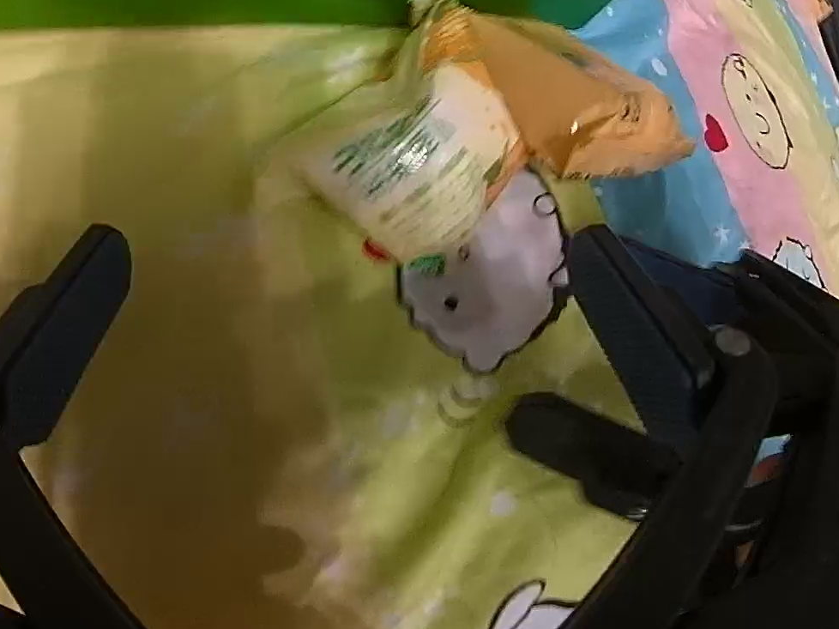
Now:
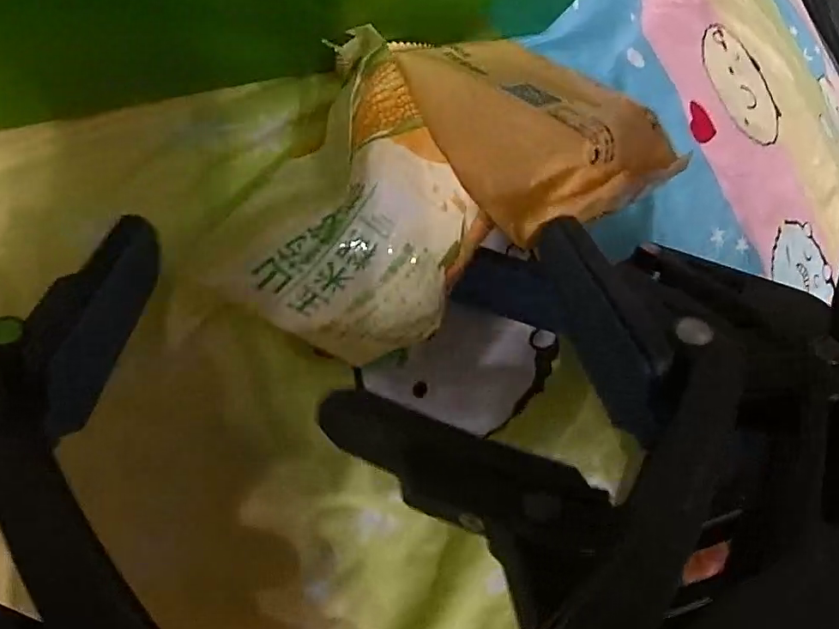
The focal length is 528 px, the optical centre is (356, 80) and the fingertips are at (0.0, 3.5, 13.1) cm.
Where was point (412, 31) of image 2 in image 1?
out of view
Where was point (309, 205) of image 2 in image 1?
[382, 112]
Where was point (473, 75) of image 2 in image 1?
[522, 37]
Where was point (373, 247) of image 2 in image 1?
[435, 145]
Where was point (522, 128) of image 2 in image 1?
[564, 80]
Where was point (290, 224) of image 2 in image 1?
[366, 124]
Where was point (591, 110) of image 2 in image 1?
[623, 79]
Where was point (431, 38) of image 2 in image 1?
[487, 8]
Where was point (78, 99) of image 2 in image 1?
[189, 10]
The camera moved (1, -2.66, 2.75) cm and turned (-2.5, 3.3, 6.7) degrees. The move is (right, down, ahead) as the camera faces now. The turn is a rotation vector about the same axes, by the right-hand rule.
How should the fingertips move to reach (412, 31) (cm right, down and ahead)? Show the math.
Match in image 1: out of view, so can't triangulate
Estimated depth ≈ 16.7 cm
Right of the camera = (x - centre x) × depth / focal length = (412 - 356) × 16.7 / 528 = 1.8 cm
Down from the camera = (y - centre y) × depth / focal length = (31 - 80) × 16.7 / 528 = -1.5 cm
Offset = (right, down, depth) - fingertips = (1.8, -1.5, 16.7) - (0.0, 3.5, 13.1) = (1.8, -5.0, 3.6) cm
Between the fingers? no
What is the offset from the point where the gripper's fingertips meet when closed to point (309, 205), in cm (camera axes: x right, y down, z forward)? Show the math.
Match in image 1: (382, 112)
Lens distortion: small
Corrected for the turn = (382, 112) rotated by (2.5, -3.3, -6.7) degrees = (354, 87)
Shift in y = 87 - 205 = -118 px
Pixels from centre = 87 - 80 = 7 px
Depth = (focal length × move down - pixels from centre × move ahead) / shift = (528 × (-2.66) - 7 × 2.75) / (-118) = (-1404.48 - 19.25) / (-118) = -1423.73 / (-118) = 12.1 cm
Right of the camera = (x - centre x) × depth / focal length = (309 - 356) × 12.1 / 528 = -1.1 cm
Down from the camera = (y - centre y) × depth / focal length = (205 - 80) × 12.1 / 528 = 2.9 cm
Offset = (right, down, depth) - fingertips = (-1.1, 2.9, 12.1) - (0.0, 3.5, 13.1) = (-1.1, -0.6, -1.0) cm
Between the fingers? yes
